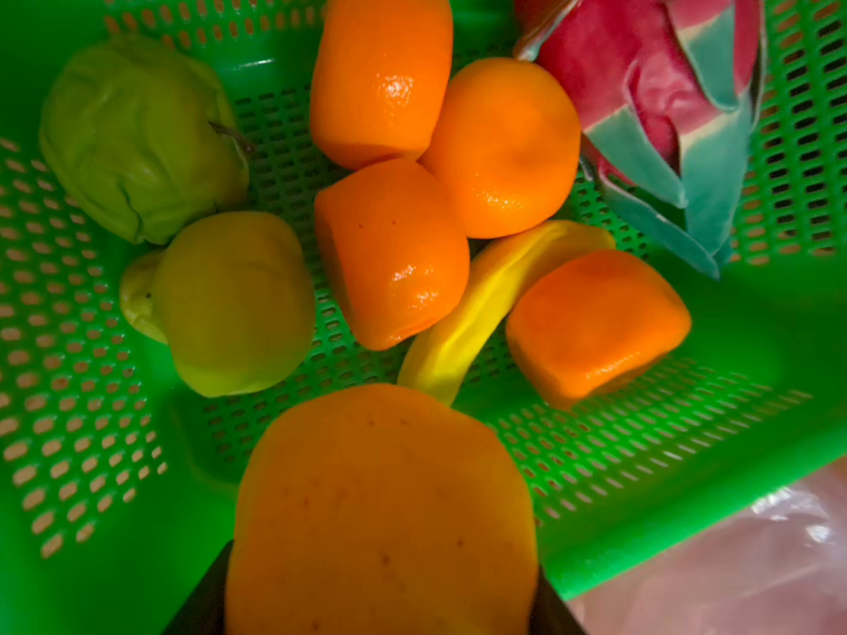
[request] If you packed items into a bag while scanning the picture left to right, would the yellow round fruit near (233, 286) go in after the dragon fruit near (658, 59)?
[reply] no
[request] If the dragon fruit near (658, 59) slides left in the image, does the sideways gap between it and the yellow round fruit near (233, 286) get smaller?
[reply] yes
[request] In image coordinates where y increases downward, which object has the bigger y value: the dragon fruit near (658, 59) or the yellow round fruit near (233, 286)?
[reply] the yellow round fruit
